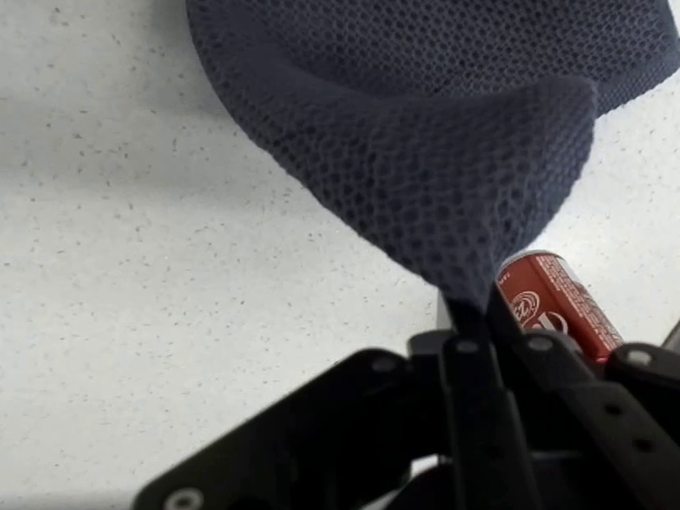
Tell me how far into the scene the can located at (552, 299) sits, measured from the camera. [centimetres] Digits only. 35.9
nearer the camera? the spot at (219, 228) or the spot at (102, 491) spot at (219, 228)
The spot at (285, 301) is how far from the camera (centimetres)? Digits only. 38.9
